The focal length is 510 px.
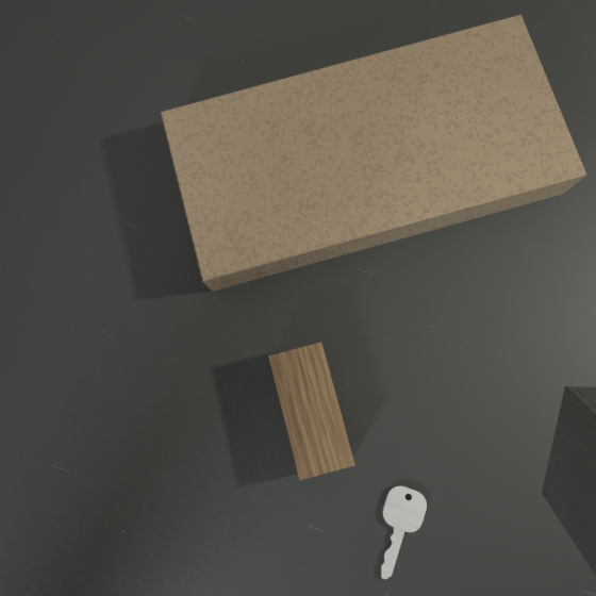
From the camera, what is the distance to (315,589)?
0.293 metres

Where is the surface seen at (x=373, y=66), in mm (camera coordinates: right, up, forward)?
(46, 143, 317)

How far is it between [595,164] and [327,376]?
0.223m

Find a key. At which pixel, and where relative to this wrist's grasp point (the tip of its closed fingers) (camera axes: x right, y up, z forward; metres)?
[400, 520], offset (0.071, -0.105, 0.215)

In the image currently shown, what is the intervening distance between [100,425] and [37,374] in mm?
52

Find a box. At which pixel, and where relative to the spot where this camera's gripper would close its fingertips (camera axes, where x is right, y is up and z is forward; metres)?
(368, 152), offset (0.054, 0.109, 0.227)

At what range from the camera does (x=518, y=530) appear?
0.967ft

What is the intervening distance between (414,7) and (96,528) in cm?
39.6

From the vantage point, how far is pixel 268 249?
11.73 inches

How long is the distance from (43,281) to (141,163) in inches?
3.93

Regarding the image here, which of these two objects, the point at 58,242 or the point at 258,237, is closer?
the point at 258,237

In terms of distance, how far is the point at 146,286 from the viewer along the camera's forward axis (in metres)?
0.328

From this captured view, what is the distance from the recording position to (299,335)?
31.9 cm

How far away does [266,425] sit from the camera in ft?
1.017

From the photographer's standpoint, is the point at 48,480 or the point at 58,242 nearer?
the point at 48,480

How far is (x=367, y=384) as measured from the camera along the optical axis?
31.2 cm

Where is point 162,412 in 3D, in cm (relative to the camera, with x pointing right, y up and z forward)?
(-8.3, -7.0, 31.3)

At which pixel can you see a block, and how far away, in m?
[311, 411], 0.287 m

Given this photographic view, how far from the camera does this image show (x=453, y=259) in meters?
0.325
